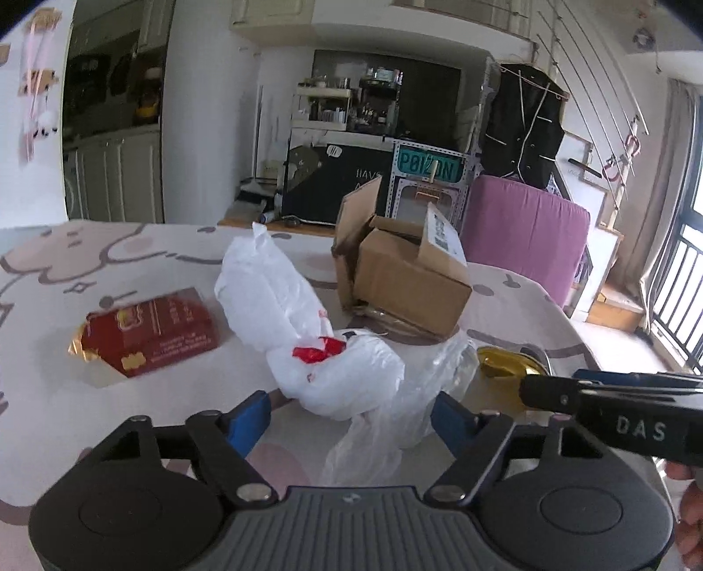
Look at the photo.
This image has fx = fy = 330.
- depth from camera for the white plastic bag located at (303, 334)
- Maybe 14.7 centimeters.
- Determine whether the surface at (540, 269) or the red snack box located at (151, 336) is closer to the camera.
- Should be the red snack box located at (151, 336).
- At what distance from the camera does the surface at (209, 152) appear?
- The camera is 159.6 centimeters from the surface at (209, 152).
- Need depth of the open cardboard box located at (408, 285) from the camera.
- Somewhere near 21.3 centimeters.
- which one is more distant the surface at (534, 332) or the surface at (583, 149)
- It's the surface at (583, 149).
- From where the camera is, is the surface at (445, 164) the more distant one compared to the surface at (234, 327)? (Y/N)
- Y
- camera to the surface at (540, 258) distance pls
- I'd estimate 152.0 centimeters.
